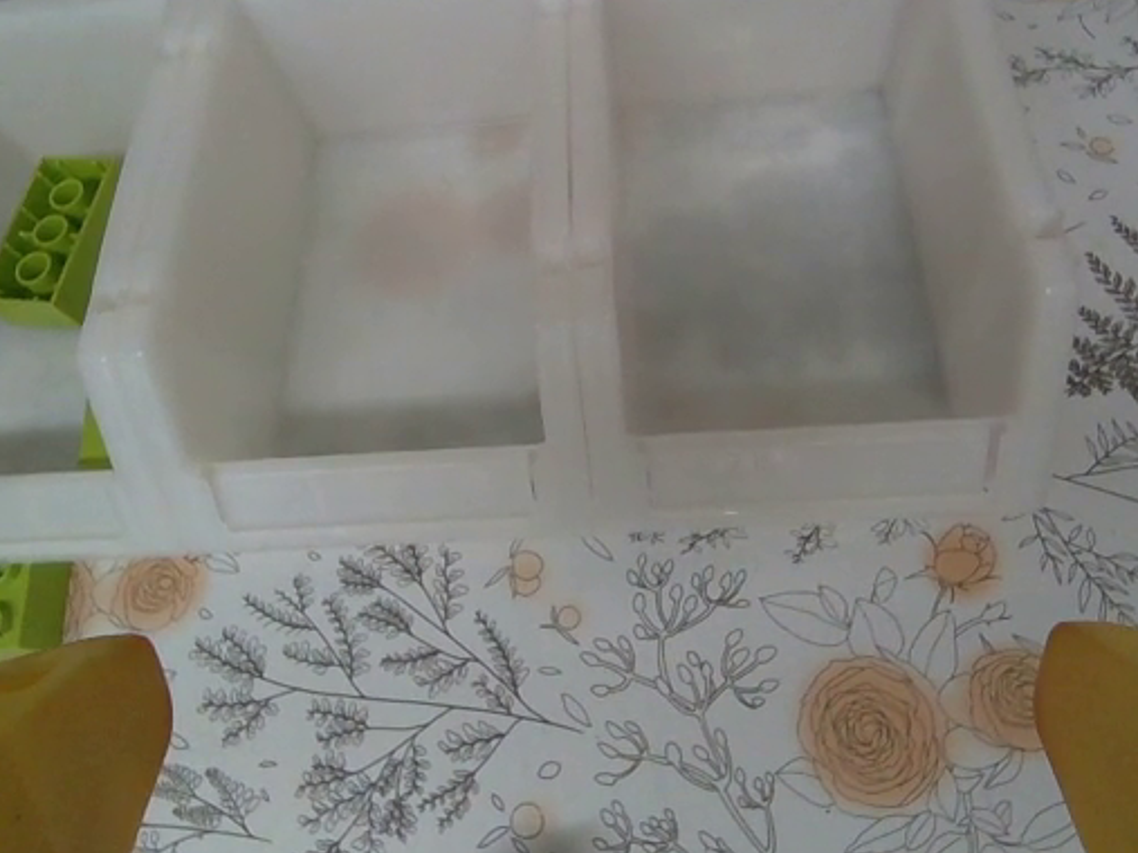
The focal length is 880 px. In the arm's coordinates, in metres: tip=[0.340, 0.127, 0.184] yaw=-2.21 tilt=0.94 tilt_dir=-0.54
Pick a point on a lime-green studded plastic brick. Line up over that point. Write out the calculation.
Lime-green studded plastic brick: pixel (39, 281)
Spot straight below the gripper: (682, 762)
Error right in the picture ≈ -0.216 m
Error up in the picture ≈ 0.156 m
Picture right, in the arm's axes = (cos(yaw), sin(yaw)) = (cos(-2.21), sin(-2.21)) = (-0.597, -0.803)
Picture up, in the arm's axes = (-sin(yaw), cos(yaw)) = (0.803, -0.597)
Move = error right × picture right + error up × picture up = -0.216 × (-0.597, -0.803) + 0.156 × (0.803, -0.597) = (0.254, 0.080) m
Goal = tip + move = (0.340, 0.127) + (0.254, 0.080) = (0.594, 0.207) m
Length of the move = √(0.254² + 0.080²) = 0.266 m
Lined up already (within 0.02 m)? 0.266 ≥ 0.02, so no
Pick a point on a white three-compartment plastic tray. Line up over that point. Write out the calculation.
White three-compartment plastic tray: pixel (389, 214)
Spot straight below the gripper: (682, 762)
Error right in the picture ≈ -0.097 m
Error up in the picture ≈ 0.188 m
Picture right, in the arm's axes = (cos(yaw), sin(yaw)) = (cos(-2.21), sin(-2.21)) = (-0.597, -0.803)
Picture up, in the arm's axes = (-sin(yaw), cos(yaw)) = (0.803, -0.597)
Move = error right × picture right + error up × picture up = -0.097 × (-0.597, -0.803) + 0.188 × (0.803, -0.597) = (0.209, -0.034) m
Goal = tip + move = (0.340, 0.127) + (0.209, -0.034) = (0.549, 0.093) m
Length of the move = √(0.209² + (-0.034)²) = 0.212 m
Lined up already (within 0.02 m)? 0.212 ≥ 0.02, so no
